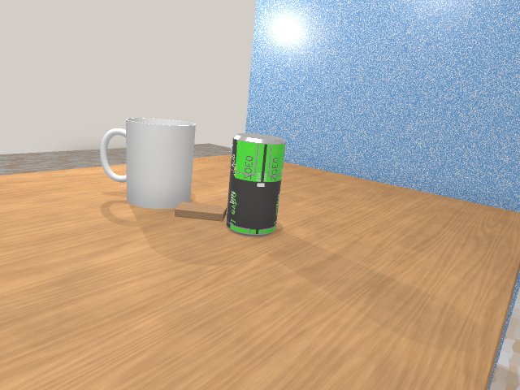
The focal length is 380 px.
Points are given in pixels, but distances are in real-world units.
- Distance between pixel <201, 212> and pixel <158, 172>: 8 cm
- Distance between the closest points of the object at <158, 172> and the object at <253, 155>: 9 cm
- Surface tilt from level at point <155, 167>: 89°
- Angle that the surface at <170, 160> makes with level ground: 89°
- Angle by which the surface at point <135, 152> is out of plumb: 1°
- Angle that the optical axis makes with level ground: 14°
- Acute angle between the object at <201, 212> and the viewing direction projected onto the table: 89°
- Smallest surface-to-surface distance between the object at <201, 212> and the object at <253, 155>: 1 cm
